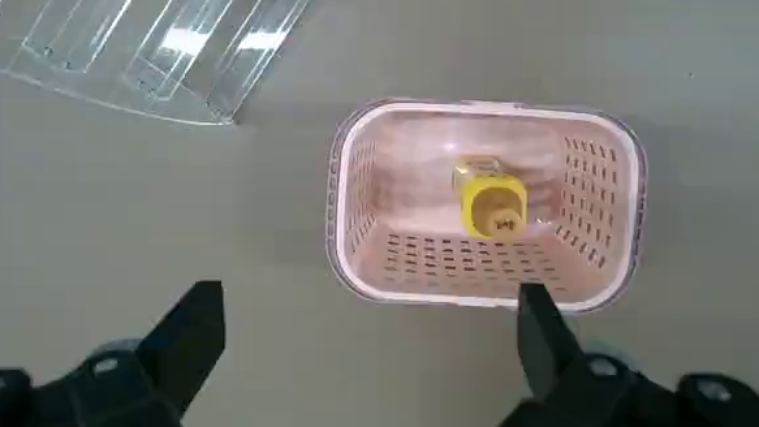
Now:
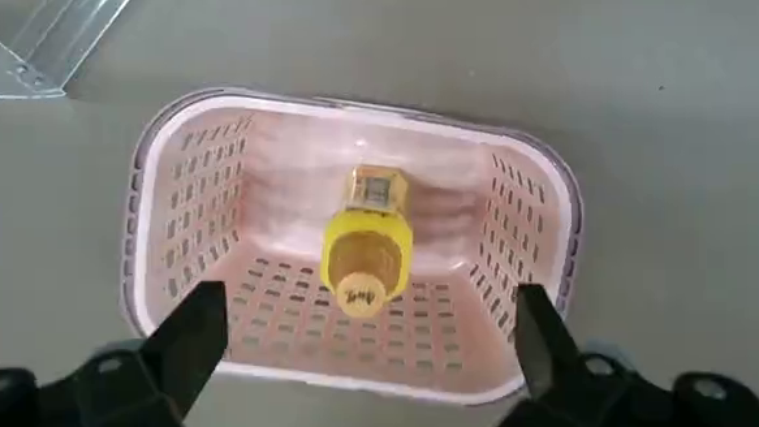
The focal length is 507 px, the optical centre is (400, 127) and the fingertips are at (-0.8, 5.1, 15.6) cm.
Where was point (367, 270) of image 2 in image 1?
[506, 207]
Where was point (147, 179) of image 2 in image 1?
[344, 163]
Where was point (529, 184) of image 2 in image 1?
[601, 150]
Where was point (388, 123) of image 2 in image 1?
[502, 111]
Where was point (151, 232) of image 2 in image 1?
[346, 202]
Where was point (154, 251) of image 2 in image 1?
[346, 217]
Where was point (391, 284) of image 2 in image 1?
[521, 218]
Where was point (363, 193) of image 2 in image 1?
[478, 169]
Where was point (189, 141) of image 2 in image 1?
[361, 138]
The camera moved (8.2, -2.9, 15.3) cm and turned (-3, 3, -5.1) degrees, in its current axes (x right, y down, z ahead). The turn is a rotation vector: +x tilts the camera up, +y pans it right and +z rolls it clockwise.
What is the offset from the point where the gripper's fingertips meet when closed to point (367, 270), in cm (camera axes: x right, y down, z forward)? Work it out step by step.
Match in image 1: (506, 207)
Lens distortion: small
With the camera's turn undone = (506, 207) rotated by (3, -3, 5.1) degrees = (472, 187)
Disparity in x = 472 - 367 = 105 px
Pixels from centre = 472 - 400 = 72 px
Depth = (focal length · move right - pixels from centre · move ahead) / disparity = (507 · 8.2 - 72 · 15.3) / 105 = (4157.4 - 1101.6) / 105 = 3055.8 / 105 = 29.1 cm
Right of the camera = (x - centre x) · depth / focal length = (367 - 400) · 29.1 / 507 = -1.9 cm
Down from the camera = (y - centre y) · depth / focal length = (270 - 127) · 29.1 / 507 = 8.2 cm
Offset = (right, down, depth) - fingertips = (-1.9, 8.2, 29.1) - (-0.8, 5.1, 15.6) = (-1.1, 3.1, 13.5) cm
Is that point where the fingertips would close? no
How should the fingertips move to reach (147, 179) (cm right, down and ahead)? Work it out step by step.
Match in image 1: (344, 163)
Lens distortion: small
With the camera's turn undone = (344, 163) rotated by (3, -3, 5.1) degrees = (315, 130)
Disparity in x = 315 - 147 = 168 px
Pixels from centre = 315 - 400 = -85 px
Depth = (focal length · move right - pixels from centre · move ahead) / disparity = (507 · 8.2 - (-85) · 15.3) / 168 = (4157.4 - (-1300.5)) / 168 = 5457.9 / 168 = 32.5 cm
Right of the camera = (x - centre x) · depth / focal length = (147 - 400) · 32.5 / 507 = -16.2 cm
Down from the camera = (y - centre y) · depth / focal length = (179 - 127) · 32.5 / 507 = 3.3 cm
Offset = (right, down, depth) - fingertips = (-16.2, 3.3, 32.5) - (-0.8, 5.1, 15.6) = (-15.4, -1.8, 16.9) cm
Is that point where the fingertips would close? no
